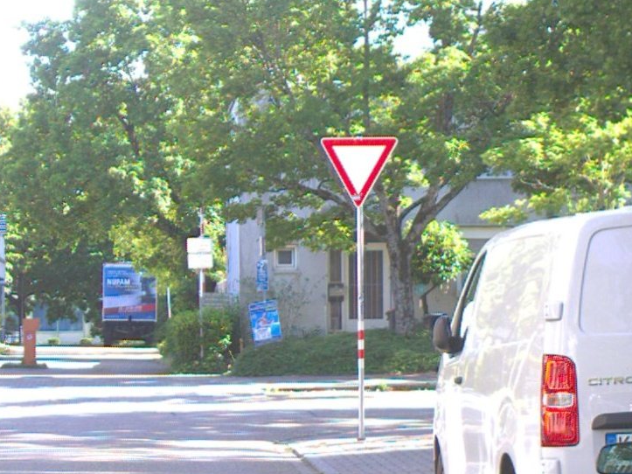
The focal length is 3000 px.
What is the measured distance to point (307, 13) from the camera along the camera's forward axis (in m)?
58.7

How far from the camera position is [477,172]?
59141 millimetres

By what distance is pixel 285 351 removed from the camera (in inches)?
2310

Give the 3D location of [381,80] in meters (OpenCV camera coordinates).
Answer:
(1.30, -3.09, 59.53)

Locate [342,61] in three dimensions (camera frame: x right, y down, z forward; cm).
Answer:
(53, -355, 6149)

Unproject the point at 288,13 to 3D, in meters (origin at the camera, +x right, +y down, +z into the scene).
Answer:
(-0.55, -4.31, 58.50)

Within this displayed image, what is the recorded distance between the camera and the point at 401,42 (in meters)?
60.4

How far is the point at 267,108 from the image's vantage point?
6296 centimetres

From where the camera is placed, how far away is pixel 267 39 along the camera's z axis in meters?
59.1

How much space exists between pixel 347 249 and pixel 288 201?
5311 millimetres

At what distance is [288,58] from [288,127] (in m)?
1.42

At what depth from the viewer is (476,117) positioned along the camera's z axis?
60965 millimetres

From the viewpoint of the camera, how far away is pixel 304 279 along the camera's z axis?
69348 millimetres

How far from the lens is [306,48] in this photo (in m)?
58.7
